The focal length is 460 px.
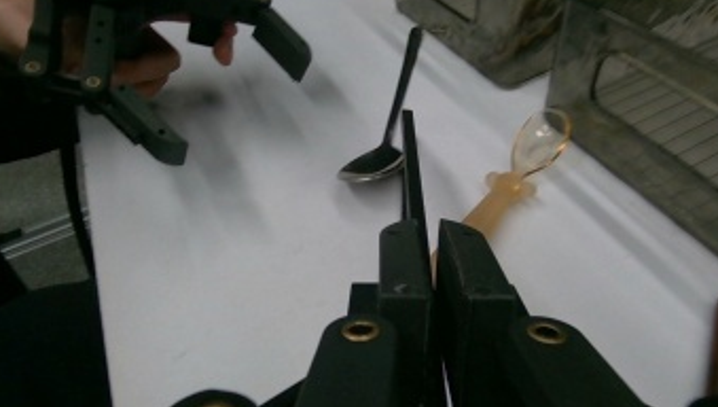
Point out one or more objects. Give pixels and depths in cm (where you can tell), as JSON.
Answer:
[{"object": "metal spoon", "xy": [371, 162], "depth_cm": 26.0}, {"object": "black chopstick", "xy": [409, 170]}]

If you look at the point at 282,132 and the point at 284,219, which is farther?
the point at 282,132

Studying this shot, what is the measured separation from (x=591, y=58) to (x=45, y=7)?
25.8cm

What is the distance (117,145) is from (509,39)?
264 mm

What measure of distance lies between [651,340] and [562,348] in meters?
0.151

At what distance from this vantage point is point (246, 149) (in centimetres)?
29.8

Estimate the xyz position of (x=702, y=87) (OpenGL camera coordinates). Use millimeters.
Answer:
(135, 45, -175)

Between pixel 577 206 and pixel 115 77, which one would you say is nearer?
pixel 577 206

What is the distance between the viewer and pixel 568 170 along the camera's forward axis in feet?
0.806

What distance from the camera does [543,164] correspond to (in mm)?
251

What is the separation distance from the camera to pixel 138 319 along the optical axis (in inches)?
8.78

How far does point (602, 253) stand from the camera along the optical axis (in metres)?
0.208

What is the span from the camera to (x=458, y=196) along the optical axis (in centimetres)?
24.6

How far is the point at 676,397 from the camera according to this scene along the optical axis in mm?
163

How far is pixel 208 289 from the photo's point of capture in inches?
9.02

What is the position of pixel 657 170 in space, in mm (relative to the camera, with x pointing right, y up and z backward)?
(141, 16, -210)

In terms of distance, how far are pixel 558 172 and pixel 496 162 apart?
0.110 feet

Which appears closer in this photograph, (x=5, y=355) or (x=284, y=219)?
(x=284, y=219)
